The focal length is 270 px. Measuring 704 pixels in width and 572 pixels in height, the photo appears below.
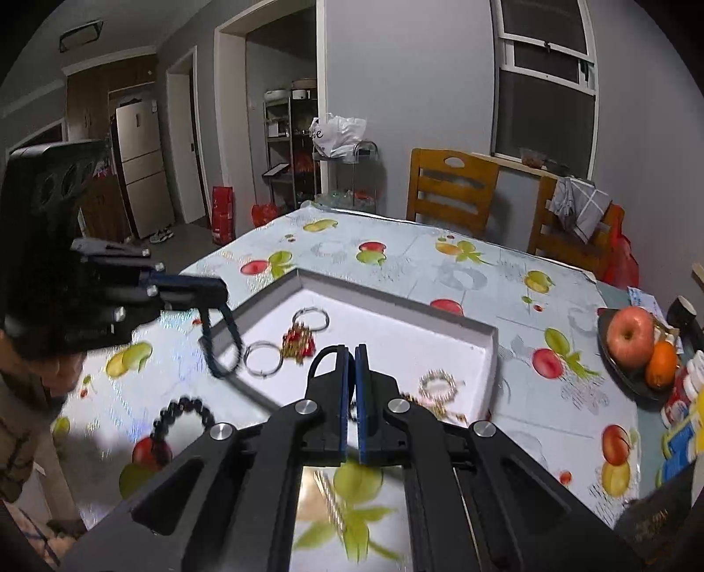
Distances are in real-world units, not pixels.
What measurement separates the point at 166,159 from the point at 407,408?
370.8cm

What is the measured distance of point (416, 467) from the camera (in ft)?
0.182

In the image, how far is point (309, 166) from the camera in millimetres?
2475

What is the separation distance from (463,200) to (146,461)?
1.280 meters

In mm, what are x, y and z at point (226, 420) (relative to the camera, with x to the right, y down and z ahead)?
(-123, 133, 231)

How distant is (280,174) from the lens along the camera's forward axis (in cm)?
243.8

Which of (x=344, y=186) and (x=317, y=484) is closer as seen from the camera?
(x=317, y=484)

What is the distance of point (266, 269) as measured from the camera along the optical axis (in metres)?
0.472

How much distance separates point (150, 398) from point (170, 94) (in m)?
3.496

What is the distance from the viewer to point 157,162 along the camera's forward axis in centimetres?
245.3

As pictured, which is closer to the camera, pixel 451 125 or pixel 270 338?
pixel 270 338

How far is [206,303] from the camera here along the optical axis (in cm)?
15.3

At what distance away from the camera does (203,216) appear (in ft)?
10.232

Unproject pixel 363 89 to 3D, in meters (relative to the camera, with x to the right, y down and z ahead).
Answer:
(0.075, -1.048, 1.148)

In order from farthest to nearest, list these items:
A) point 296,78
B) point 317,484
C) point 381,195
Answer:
1. point 296,78
2. point 381,195
3. point 317,484

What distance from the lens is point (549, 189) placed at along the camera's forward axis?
0.826 metres

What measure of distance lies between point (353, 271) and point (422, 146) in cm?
104.3
